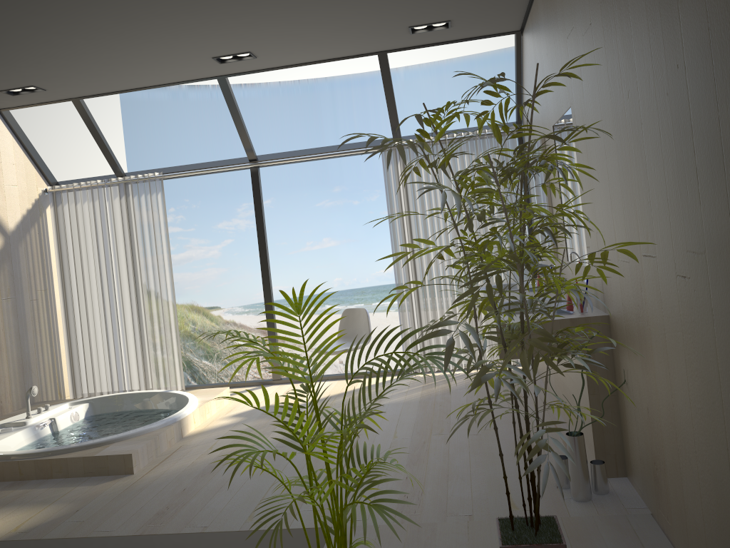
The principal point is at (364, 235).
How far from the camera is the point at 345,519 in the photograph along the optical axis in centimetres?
188

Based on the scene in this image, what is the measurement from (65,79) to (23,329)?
7.46ft

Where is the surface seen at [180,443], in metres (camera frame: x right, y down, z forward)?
(-1.27, 1.43, 4.35)

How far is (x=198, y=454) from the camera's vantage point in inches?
159

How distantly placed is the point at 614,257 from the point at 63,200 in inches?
206

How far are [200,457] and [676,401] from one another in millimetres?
2926

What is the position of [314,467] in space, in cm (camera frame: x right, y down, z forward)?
(-29, 131, 358)

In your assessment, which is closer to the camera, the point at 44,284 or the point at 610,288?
the point at 610,288

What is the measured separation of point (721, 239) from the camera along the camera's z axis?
1629 millimetres

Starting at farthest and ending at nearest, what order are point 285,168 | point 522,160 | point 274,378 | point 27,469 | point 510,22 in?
point 285,168
point 274,378
point 510,22
point 27,469
point 522,160

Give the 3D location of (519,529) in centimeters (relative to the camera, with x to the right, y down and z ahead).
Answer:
(50, 95, 204)

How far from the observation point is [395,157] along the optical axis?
18.5ft

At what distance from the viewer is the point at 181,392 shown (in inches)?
208

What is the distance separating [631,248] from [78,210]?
526 cm

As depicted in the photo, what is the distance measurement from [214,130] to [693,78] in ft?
49.1

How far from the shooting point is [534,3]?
420 centimetres

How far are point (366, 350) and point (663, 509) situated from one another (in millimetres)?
13880

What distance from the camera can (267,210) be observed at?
1602 cm

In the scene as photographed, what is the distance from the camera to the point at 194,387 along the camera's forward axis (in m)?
6.03

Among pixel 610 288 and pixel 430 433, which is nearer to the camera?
pixel 610 288

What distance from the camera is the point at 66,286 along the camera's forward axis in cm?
611

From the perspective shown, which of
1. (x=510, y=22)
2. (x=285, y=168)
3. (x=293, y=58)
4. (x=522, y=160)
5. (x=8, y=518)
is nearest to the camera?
(x=522, y=160)

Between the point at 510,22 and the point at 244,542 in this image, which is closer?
the point at 244,542
